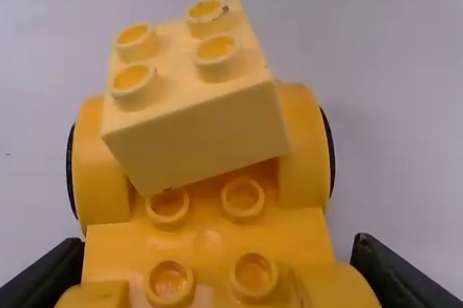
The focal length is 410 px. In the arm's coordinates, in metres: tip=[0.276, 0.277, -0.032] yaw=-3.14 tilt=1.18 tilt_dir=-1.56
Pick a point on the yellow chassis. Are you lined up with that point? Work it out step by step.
Yellow chassis: at (207, 246)
Going straight down, the gripper lands at: (218, 260)
Error right in the image ~ -0.002 m
Error up in the image ~ -0.002 m
Image right, in the arm's axes = (cos(yaw), sin(yaw)) = (cos(-3.14), sin(-3.14)) = (-1.000, -0.002)
Image up, in the arm's axes = (-sin(yaw), cos(yaw)) = (0.002, -1.000)
Move = error right * image right + error up * image up = -0.002 * (-1.000, -0.002) + (-0.002) * (0.002, -1.000) = (0.002, 0.002) m
Goal = tip + move = (0.276, 0.277) + (0.002, 0.002) = (0.278, 0.279) m
Length of the move = sqrt(0.002**2 + 0.002**2) = 0.003 m
Lined up (within 0.02 m)? 0.003 < 0.02, so yes
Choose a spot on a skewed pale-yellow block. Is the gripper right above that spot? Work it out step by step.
Skewed pale-yellow block: at (198, 126)
Going straight down, the gripper lands at: (218, 260)
Error right in the image ~ -0.003 m
Error up in the image ~ 0.011 m
Image right, in the arm's axes = (cos(yaw), sin(yaw)) = (cos(-3.14), sin(-3.14)) = (-1.000, -0.002)
Image up, in the arm's axes = (-sin(yaw), cos(yaw)) = (0.002, -1.000)
Move = error right * image right + error up * image up = -0.003 * (-1.000, -0.002) + 0.011 * (0.002, -1.000) = (0.003, -0.011) m
Goal = tip + move = (0.276, 0.277) + (0.003, -0.011) = (0.279, 0.266) m
Length of the move = sqrt(0.003**2 + (-0.011)**2) = 0.011 m
Lined up (within 0.02 m)? 0.011 < 0.02, so yes
